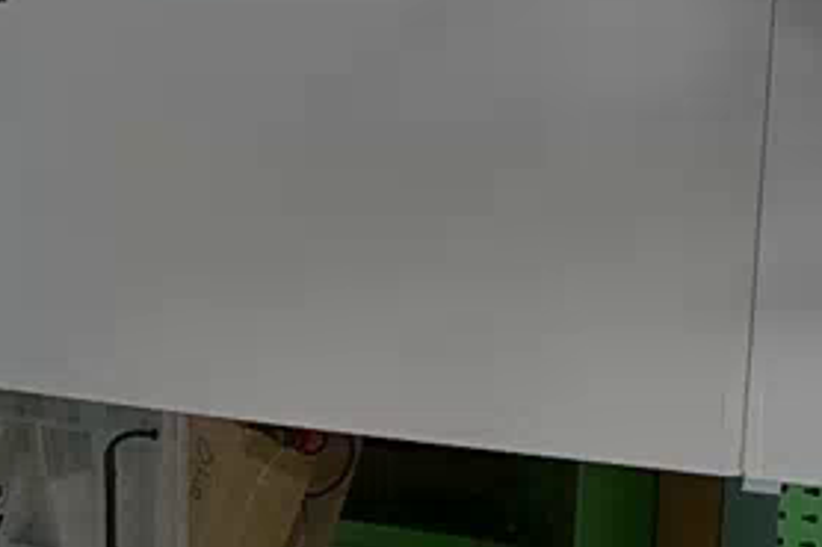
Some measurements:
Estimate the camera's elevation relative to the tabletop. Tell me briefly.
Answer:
The camera is 40.8 cm above the tabletop.
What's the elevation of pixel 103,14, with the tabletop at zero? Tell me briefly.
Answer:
Measured up from the tabletop, pixel 103,14 is at 0.0 cm.
